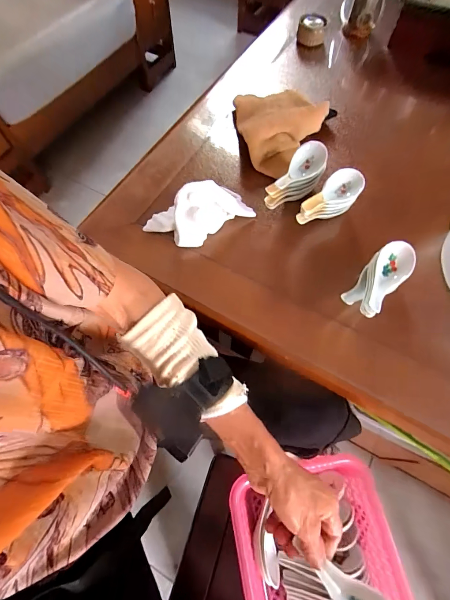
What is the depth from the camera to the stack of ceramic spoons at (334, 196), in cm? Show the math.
Edges: (301, 225), (358, 170)
Physical size across the line of sight ≈ 11.5 cm
Size in the image = √((358 − 301)² + (225 − 170)²) = 79 px
Focal length ≈ 310 px
Depth = focal length × physical size ÷ size in the image = 310 × 11.5 ÷ 79 = 45.1 cm
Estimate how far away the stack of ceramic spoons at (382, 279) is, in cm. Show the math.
Edges: (412, 246), (359, 310)
Physical size across the line of sight ≈ 10.9 cm
Size in the image = √((412 − 359)² + (310 − 246)²) = 83 px
Depth = focal length × physical size ÷ size in the image = 310 × 10.9 ÷ 83 = 40.7 cm
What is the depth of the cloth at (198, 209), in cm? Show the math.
Edges: (144, 231), (225, 187)
Physical size across the line of sight ≈ 13.6 cm
Size in the image = √((225 − 144)² + (231 − 187)²) = 92 px
Depth = focal length × physical size ÷ size in the image = 310 × 13.6 ÷ 92 = 45.8 cm
